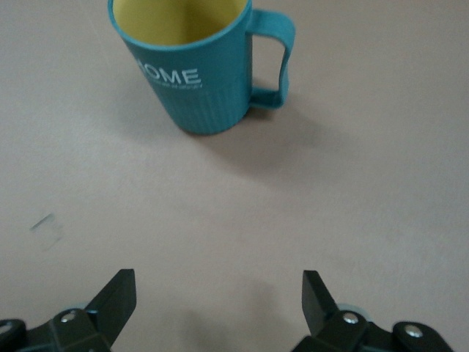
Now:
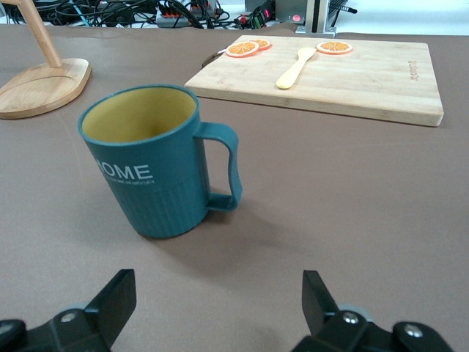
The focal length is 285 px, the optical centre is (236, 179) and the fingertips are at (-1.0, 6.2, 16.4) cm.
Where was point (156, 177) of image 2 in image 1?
[204, 81]
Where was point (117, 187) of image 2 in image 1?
[161, 89]
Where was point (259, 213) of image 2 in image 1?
[303, 110]
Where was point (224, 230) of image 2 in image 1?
[266, 128]
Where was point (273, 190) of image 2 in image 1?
[319, 82]
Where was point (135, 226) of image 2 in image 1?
[178, 123]
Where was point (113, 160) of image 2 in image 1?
[159, 63]
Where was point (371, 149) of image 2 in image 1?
[437, 29]
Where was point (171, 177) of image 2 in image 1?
[220, 80]
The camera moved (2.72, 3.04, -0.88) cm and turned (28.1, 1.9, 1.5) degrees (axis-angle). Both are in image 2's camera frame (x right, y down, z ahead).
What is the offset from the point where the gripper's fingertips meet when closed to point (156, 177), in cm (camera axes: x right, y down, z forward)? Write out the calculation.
Same point in image 1: (204, 81)
Lens distortion: small
Corrected for the turn = (204, 81) rotated by (-28.1, -1.9, -1.5) degrees = (195, 226)
Shift in y = 226 - 177 = 49 px
Pixels from centre = 226 - 179 = 47 px
Depth = (focal length * move down - pixels from centre * move ahead) / shift = (285 * 3.04 - 47 * (-0.88)) / 49 = (866.4 - (-41.36)) / 49 = 907.76 / 49 = 18.5 cm
Right of the camera = (x - centre x) * depth / focal length = (156 - 236) * 18.5 / 285 = -5.2 cm
Down from the camera = (y - centre y) * depth / focal length = (177 - 179) * 18.5 / 285 = -0.1 cm
From the fingertips = (right, down, depth) - fingertips = (-5.2, -0.1, 18.5) - (-1.0, 6.2, 16.4) = (-4.2, -6.3, 2.1) cm
Between the fingers? no
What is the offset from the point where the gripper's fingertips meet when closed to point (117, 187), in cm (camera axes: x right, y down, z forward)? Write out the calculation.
Same point in image 1: (161, 89)
Lens distortion: small
Corrected for the turn = (161, 89) rotated by (-28.1, -1.9, -1.5) degrees = (152, 234)
Shift in y = 234 - 187 = 47 px
Pixels from centre = 234 - 179 = 55 px
Depth = (focal length * move down - pixels from centre * move ahead) / shift = (285 * 3.04 - 55 * (-0.88)) / 47 = (866.4 - (-48.4)) / 47 = 914.8 / 47 = 19.5 cm
Right of the camera = (x - centre x) * depth / focal length = (117 - 236) * 19.5 / 285 = -8.1 cm
Down from the camera = (y - centre y) * depth / focal length = (187 - 179) * 19.5 / 285 = 0.5 cm
From the fingertips = (right, down, depth) - fingertips = (-8.1, 0.5, 19.5) - (-1.0, 6.2, 16.4) = (-7.1, -5.7, 3.1) cm
Between the fingers? no
